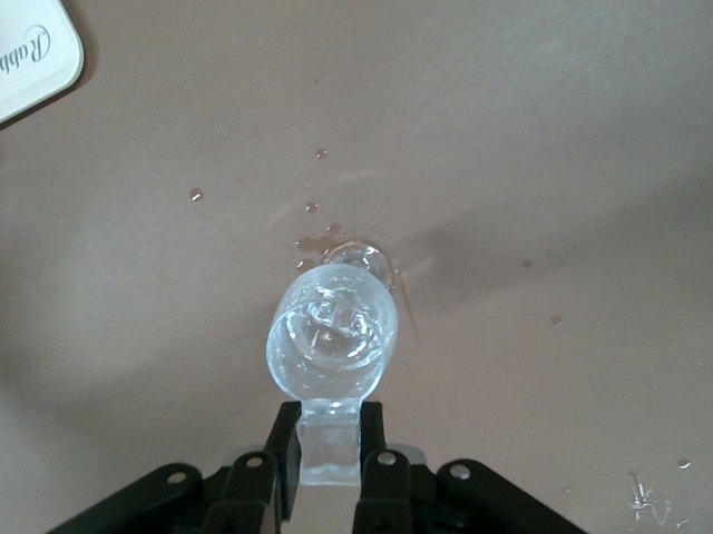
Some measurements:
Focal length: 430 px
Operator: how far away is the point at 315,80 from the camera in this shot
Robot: Roughly 39 centimeters from the viewpoint.
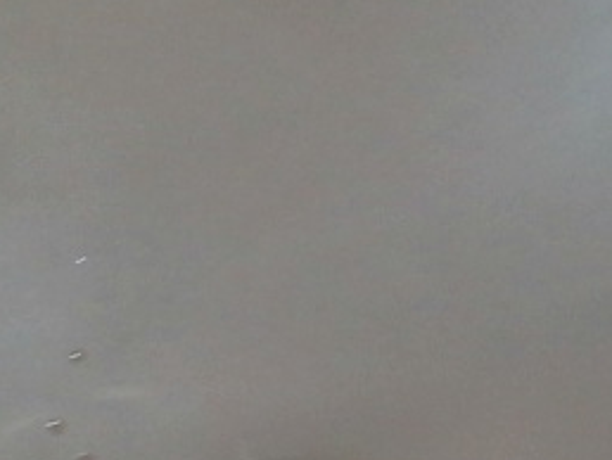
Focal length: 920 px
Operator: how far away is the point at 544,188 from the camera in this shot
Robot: Roughly 56 centimeters from the viewpoint.
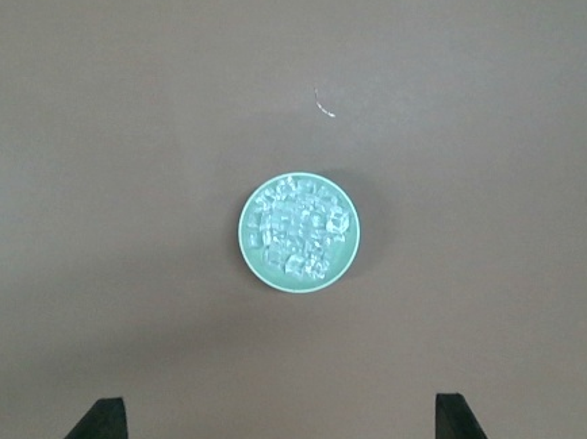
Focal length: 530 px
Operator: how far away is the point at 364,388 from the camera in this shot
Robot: Roughly 66 centimeters from the viewpoint.
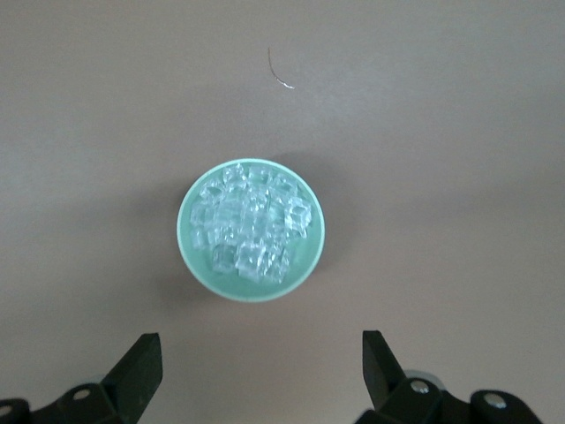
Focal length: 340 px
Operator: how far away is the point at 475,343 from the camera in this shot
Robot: Roughly 40 centimeters from the viewpoint.
